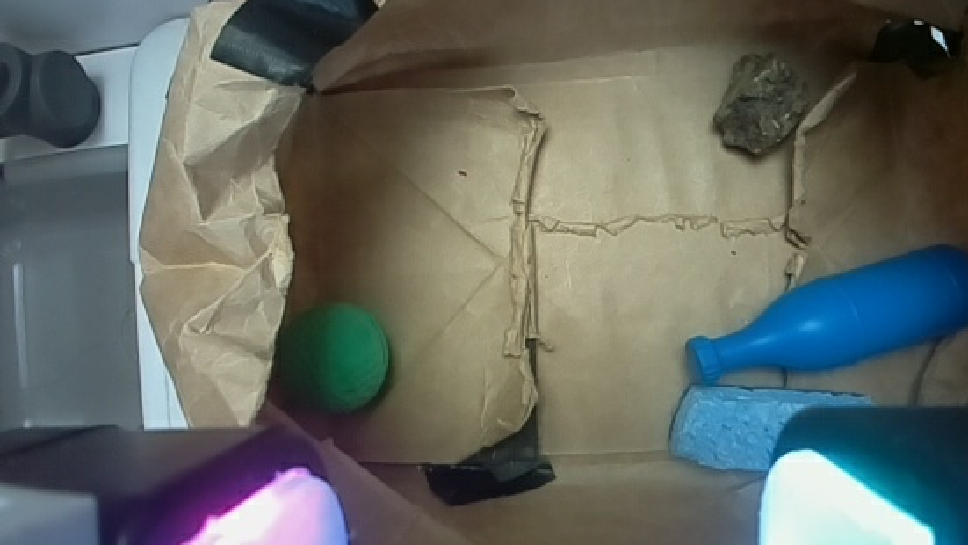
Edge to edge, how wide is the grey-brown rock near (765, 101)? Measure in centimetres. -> 3.0 centimetres.
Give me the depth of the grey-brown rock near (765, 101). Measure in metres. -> 0.213 metres.
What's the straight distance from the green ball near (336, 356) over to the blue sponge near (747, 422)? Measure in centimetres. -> 14.8 centimetres.
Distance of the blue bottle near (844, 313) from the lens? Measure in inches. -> 7.9 inches.
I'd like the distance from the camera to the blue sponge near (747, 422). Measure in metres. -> 0.205 metres.
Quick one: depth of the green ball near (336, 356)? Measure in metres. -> 0.201 metres.
